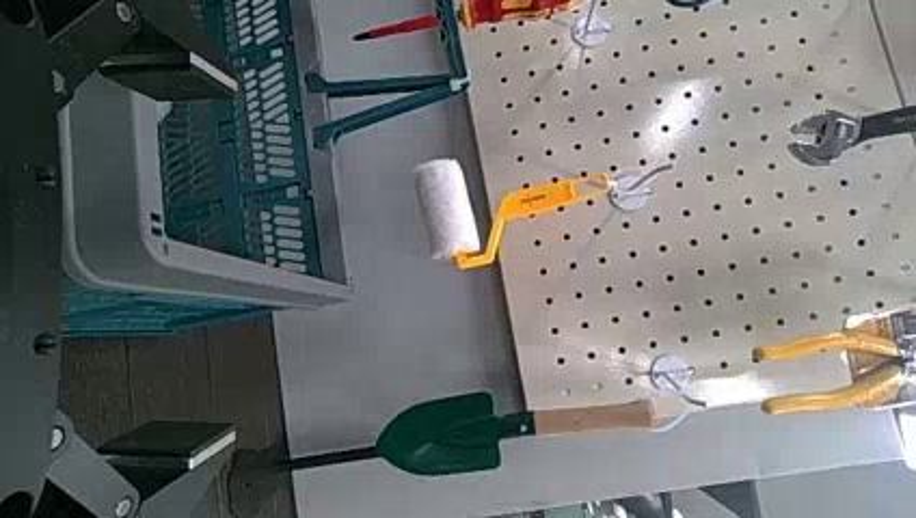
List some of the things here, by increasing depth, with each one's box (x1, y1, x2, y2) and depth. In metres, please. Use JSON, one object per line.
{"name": "yellow handled pliers", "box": [754, 330, 914, 414], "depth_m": 0.338}
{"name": "teal plastic crate", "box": [65, 0, 322, 337], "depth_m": 0.361}
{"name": "yellow paint roller", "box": [415, 160, 614, 270], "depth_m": 0.370}
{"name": "orange plastic tool", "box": [454, 173, 614, 270], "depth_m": 0.395}
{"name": "red screwdriver", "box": [354, 15, 439, 41], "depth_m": 0.417}
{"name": "white pegboard", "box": [464, 0, 916, 408], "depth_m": 0.437}

